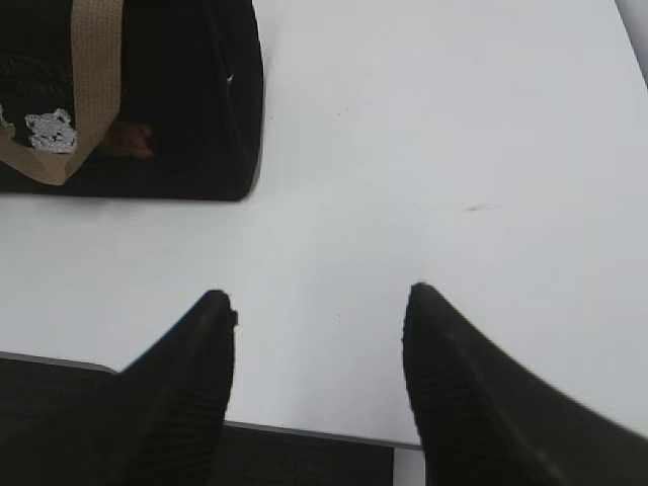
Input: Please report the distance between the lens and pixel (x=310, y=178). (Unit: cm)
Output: Somewhere near 40.1 centimetres.
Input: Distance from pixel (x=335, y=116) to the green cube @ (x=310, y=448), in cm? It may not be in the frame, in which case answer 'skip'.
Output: skip
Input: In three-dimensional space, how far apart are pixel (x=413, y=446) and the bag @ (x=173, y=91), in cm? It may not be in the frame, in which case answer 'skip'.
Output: roughly 25.7 centimetres
